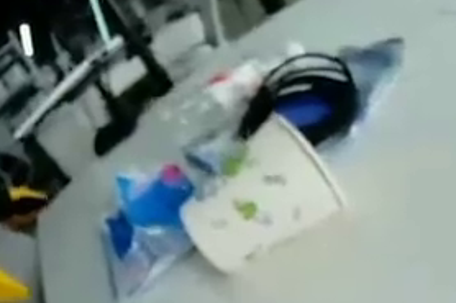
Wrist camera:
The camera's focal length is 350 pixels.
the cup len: 8.2 centimeters
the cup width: 5.1 centimeters
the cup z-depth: 17.9 centimeters
